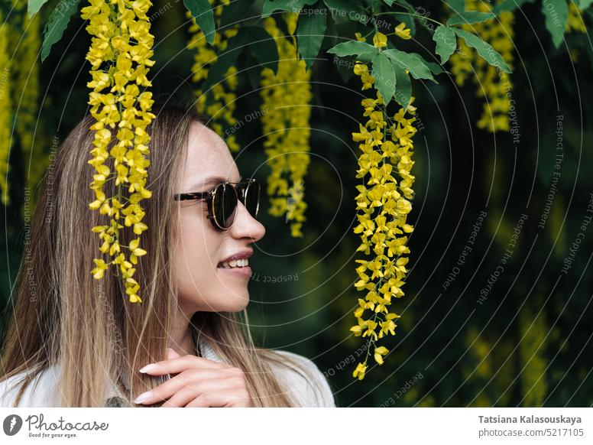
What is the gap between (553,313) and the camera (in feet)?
10.8

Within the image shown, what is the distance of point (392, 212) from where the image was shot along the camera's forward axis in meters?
1.63

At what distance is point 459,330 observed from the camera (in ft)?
11.5

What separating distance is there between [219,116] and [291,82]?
0.35 metres

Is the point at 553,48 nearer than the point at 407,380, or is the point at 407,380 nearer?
the point at 553,48

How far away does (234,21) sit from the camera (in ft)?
6.49

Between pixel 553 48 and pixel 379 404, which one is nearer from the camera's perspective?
pixel 553 48

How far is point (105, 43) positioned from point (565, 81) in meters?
1.75

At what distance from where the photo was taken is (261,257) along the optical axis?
12.7 ft

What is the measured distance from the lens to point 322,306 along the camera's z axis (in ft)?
13.4

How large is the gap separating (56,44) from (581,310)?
239 cm

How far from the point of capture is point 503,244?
11.4 feet

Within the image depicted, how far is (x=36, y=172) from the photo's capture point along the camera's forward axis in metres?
2.86

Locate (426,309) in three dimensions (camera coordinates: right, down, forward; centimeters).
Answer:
(63, 42, 361)

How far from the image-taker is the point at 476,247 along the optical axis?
3.49 meters

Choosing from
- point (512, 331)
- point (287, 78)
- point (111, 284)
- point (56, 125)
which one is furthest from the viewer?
point (512, 331)

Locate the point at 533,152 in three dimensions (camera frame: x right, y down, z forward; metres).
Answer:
(1.00, -0.30, 3.15)

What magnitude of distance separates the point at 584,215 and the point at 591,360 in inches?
24.1

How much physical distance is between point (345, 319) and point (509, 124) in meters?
1.48

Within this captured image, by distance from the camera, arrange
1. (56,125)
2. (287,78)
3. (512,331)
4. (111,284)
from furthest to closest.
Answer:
(512,331) > (56,125) > (287,78) > (111,284)

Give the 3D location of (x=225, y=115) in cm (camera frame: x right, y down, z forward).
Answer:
(-23, -34, 237)

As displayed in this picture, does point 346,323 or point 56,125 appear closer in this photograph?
point 56,125

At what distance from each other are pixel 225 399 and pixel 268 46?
95cm
